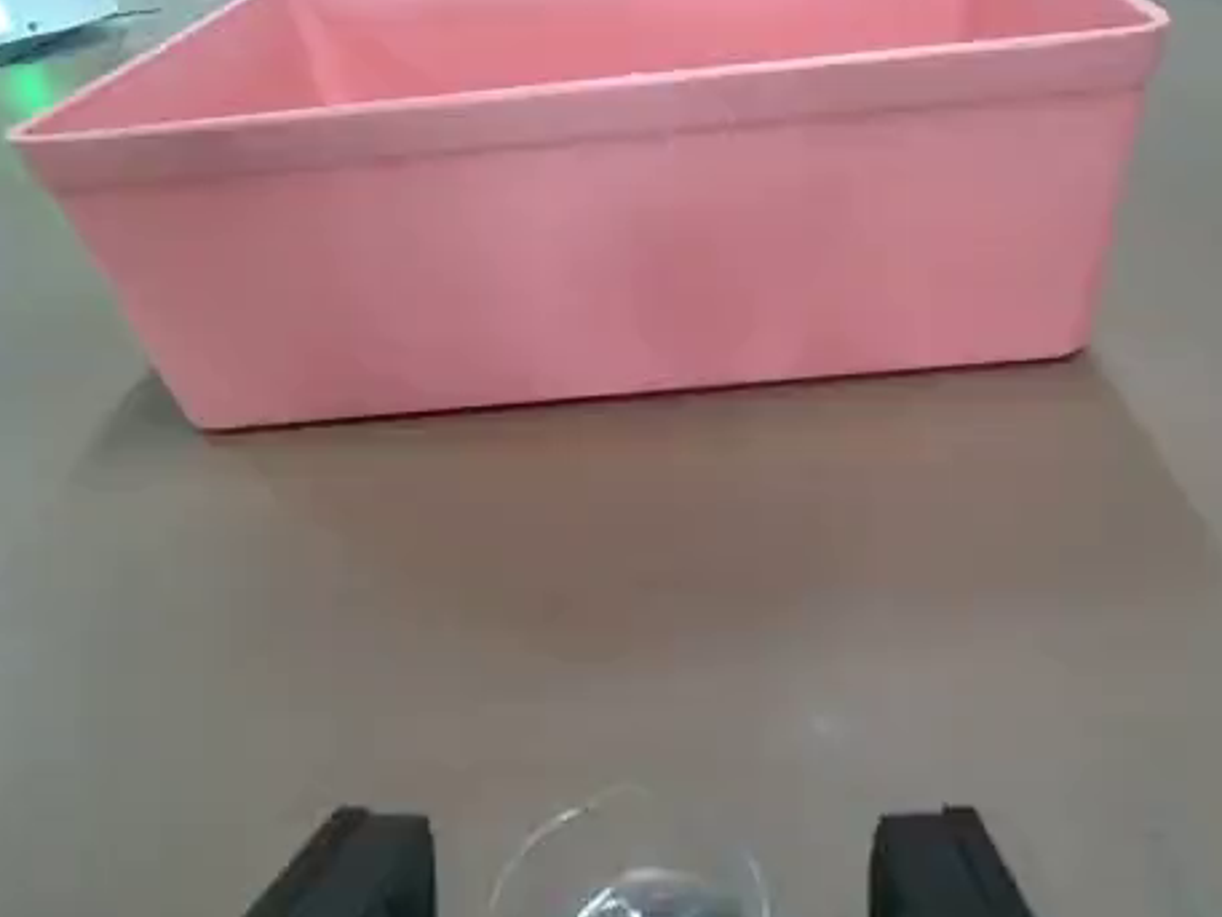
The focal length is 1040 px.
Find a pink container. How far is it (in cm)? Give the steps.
Location: (766, 153)
Endpoints: (66, 211), (1134, 120)
Apparent span = √((1134 − 66)² + (211 − 120)²) = 1072 px
Actual span ≈ 29.9 cm
Distance from the camera = focal length × actual span / apparent span = 1040 × 29.9 / 1072 = 29.0 cm
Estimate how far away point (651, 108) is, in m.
0.27
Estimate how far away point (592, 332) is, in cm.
32.1
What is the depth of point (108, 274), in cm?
30.5
